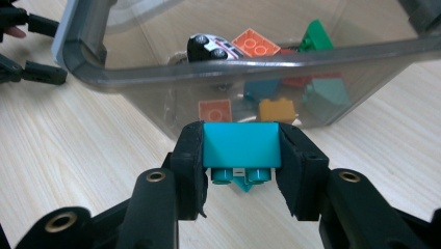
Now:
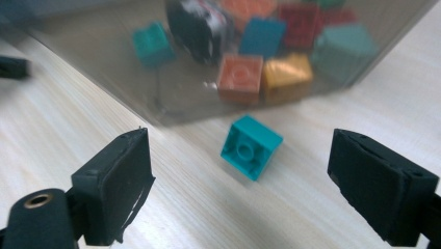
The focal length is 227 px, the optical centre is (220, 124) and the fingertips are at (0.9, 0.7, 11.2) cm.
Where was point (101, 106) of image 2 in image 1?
[126, 115]
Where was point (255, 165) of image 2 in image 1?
[248, 180]
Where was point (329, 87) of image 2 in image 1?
[313, 123]
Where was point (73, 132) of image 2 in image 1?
[102, 135]
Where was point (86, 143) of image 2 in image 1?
[113, 146]
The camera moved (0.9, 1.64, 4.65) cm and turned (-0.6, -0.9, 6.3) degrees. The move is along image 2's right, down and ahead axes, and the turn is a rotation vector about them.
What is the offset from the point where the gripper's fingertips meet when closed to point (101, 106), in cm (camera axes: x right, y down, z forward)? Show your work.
Same point in image 1: (126, 115)
Lens distortion: small
Corrected for the turn = (126, 115) rotated by (0.6, 0.9, -6.3) degrees = (130, 123)
Shift in x = 130 - 101 = 29 px
Pixels from centre = 130 - 220 = -90 px
Depth = (focal length * move right - pixels from centre * move ahead) / shift = (227 * 0.9 - (-90) * 4.65) / 29 = (204.3 - (-418.5)) / 29 = 622.8 / 29 = 21.5 cm
Right of the camera = (x - centre x) * depth / focal length = (101 - 220) * 21.5 / 227 = -11.3 cm
Down from the camera = (y - centre y) * depth / focal length = (106 - 124) * 21.5 / 227 = -1.7 cm
Offset = (right, down, depth) - fingertips = (-11.3, -1.7, 21.5) - (0.9, 0.7, 11.2) = (-12.2, -2.4, 10.3) cm
Between the fingers? no
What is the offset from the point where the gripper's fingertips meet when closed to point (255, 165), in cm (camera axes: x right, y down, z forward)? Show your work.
Same point in image 1: (248, 180)
Lens distortion: small
Corrected for the turn = (248, 180) rotated by (0.6, 0.9, -6.3) degrees = (257, 174)
Shift in y = 174 - 165 = 9 px, too small to triangulate
Depth by eye ~ 15.4 cm
Right of the camera = (x - centre x) * depth / focal length = (255 - 220) * 15.4 / 227 = 2.4 cm
Down from the camera = (y - centre y) * depth / focal length = (165 - 124) * 15.4 / 227 = 2.8 cm
Offset = (right, down, depth) - fingertips = (2.4, 2.8, 15.4) - (0.9, 0.7, 11.2) = (1.5, 2.1, 4.2) cm
Between the fingers? no
